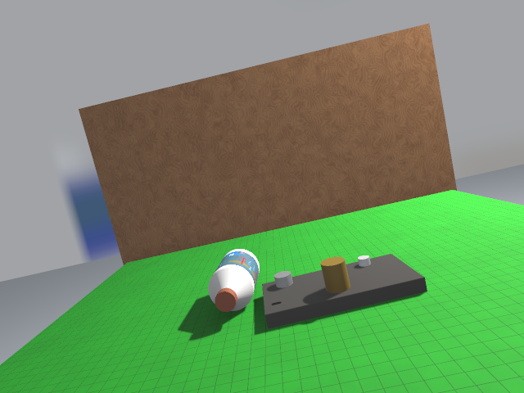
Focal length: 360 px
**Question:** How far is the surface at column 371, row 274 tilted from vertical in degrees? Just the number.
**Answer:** 90

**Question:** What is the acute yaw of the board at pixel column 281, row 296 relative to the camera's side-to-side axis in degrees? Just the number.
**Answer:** 2

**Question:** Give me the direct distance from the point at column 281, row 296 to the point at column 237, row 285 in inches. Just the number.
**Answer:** 2.6

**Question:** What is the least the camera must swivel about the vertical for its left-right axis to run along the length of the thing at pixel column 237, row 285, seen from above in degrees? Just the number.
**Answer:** 85

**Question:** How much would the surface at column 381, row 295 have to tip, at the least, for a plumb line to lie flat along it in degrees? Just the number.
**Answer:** 0

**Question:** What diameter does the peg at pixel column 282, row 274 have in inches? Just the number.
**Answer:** 1.0

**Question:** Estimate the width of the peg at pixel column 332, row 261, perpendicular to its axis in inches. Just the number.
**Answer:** 1.3

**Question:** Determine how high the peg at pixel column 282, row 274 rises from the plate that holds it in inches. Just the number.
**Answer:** 0.6

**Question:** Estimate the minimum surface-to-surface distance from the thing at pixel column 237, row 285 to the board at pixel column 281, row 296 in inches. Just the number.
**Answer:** 0.4

